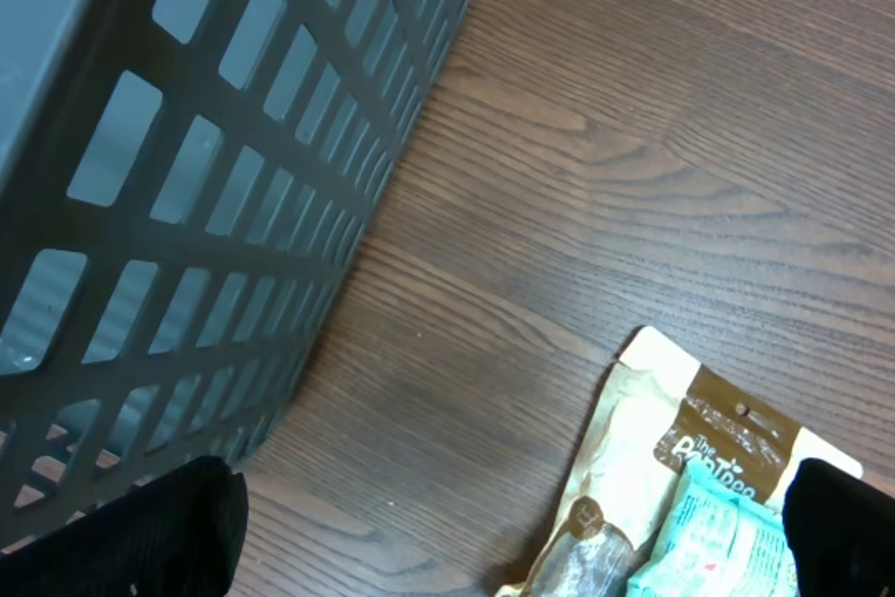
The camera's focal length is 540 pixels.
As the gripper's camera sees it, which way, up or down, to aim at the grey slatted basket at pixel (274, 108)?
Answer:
up
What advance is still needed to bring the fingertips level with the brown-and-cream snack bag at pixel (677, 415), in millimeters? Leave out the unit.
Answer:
178
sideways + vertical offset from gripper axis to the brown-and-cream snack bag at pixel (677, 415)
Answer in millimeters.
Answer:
right: 104, down: 123
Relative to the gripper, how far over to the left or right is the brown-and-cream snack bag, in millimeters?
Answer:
right: 104
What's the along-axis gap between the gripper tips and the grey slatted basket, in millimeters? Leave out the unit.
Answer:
95
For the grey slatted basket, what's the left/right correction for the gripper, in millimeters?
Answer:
left: 65
